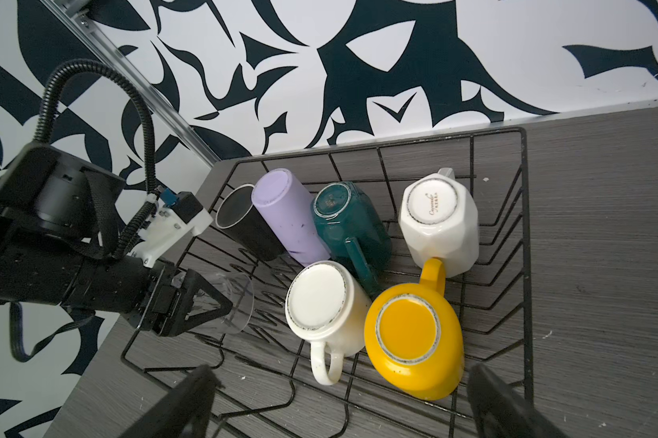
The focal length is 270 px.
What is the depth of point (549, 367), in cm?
26.2
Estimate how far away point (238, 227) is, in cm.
39.0
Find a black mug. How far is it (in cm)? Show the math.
Pixel: (246, 224)
Edges: (228, 194), (261, 260)
Span in the image = sqrt((261 - 228)^2 + (260 - 194)^2) = 74 px
Actual span: about 11.4 cm
Depth = focal length * actual span / span in the image = 270 * 11.4 / 74 = 41.6 cm
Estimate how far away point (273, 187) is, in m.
0.334
